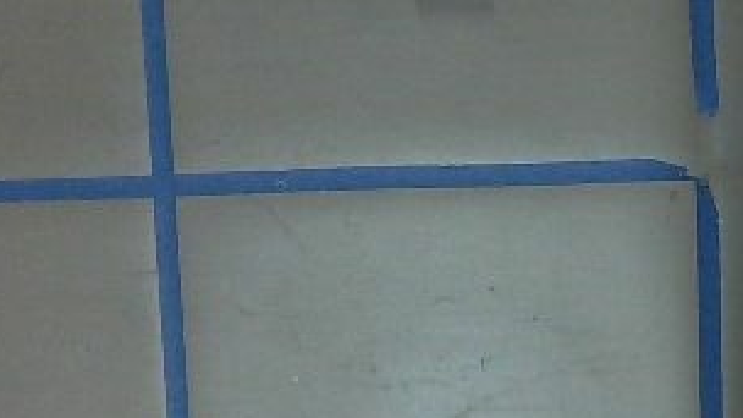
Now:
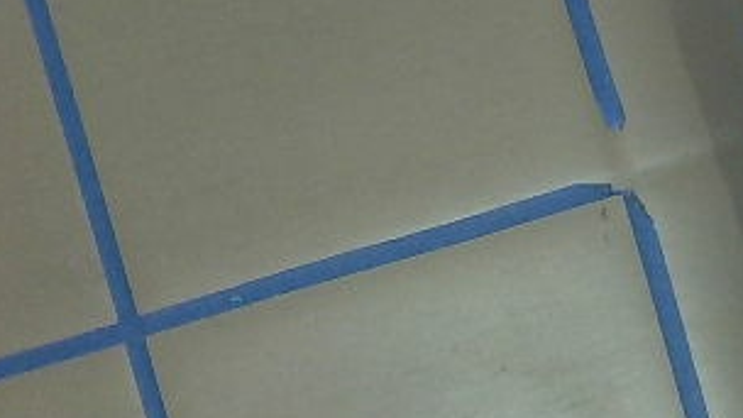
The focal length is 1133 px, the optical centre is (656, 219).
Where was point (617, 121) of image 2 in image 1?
[709, 107]
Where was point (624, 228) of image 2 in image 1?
[689, 214]
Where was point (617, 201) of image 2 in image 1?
[688, 186]
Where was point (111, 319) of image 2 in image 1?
[144, 170]
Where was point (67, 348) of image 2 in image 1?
[91, 188]
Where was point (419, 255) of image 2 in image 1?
[480, 188]
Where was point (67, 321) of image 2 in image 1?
[98, 160]
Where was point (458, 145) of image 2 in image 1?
[547, 91]
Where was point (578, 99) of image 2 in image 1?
[678, 77]
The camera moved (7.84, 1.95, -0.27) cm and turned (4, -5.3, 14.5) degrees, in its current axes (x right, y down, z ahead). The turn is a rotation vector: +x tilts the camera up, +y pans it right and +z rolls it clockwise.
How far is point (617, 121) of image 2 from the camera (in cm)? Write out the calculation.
Same point in image 1: (709, 107)
Lens distortion: small
Without the rotation = (709, 107) rotated by (-4, 5.3, -14.5) degrees = (793, 162)
Parallax in x = 793 - 617 = 176 px
Pixels from centre = 793 - 656 = 137 px
Depth = (focal length * move right - pixels from centre * move ahead) / parallax = (1133 * 7.84 - 137 * (-0.27)) / 176 = (8882.72 - (-36.99)) / 176 = 8919.71 / 176 = 50.7 cm
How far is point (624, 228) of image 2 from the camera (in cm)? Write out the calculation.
Same point in image 1: (689, 214)
Lens distortion: small
Without the rotation = (689, 214) rotated by (-4, 5.3, -14.5) degrees = (801, 271)
Parallax in x = 801 - 624 = 177 px
Pixels from centre = 801 - 656 = 145 px
Depth = (focal length * move right - pixels from centre * move ahead) / parallax = (1133 * 7.84 - 145 * (-0.27)) / 177 = (8882.72 - (-39.15)) / 177 = 8921.87 / 177 = 50.4 cm
